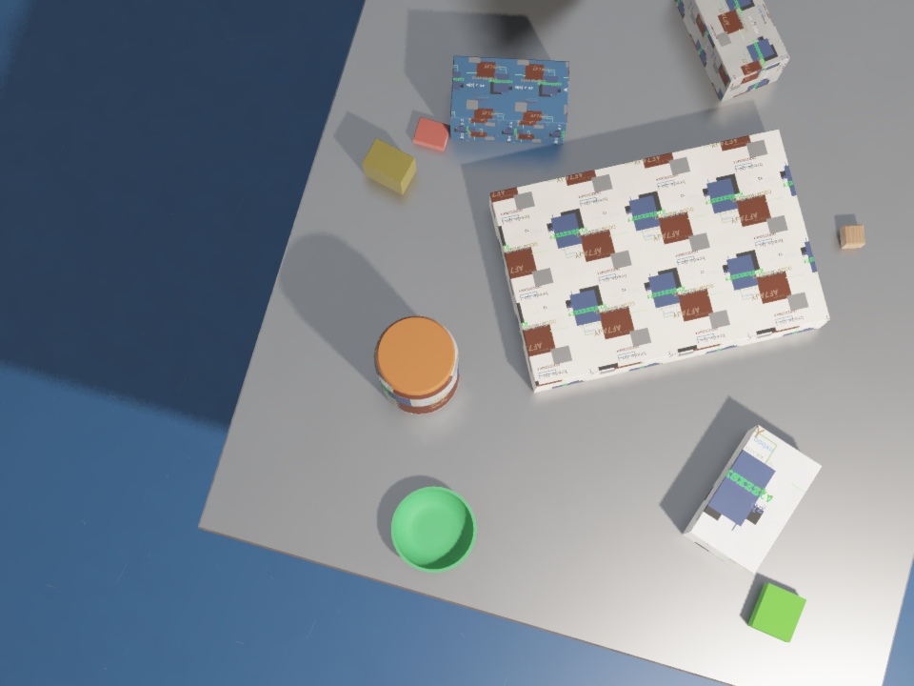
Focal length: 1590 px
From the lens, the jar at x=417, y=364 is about 5.1 ft away.
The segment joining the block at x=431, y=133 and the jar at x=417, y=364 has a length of 1.0 ft.
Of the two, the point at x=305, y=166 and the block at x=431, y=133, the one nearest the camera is the block at x=431, y=133.
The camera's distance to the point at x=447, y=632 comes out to 7.5 ft.
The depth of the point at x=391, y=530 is 5.4 ft.
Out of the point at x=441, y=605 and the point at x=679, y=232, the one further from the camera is the point at x=441, y=605.
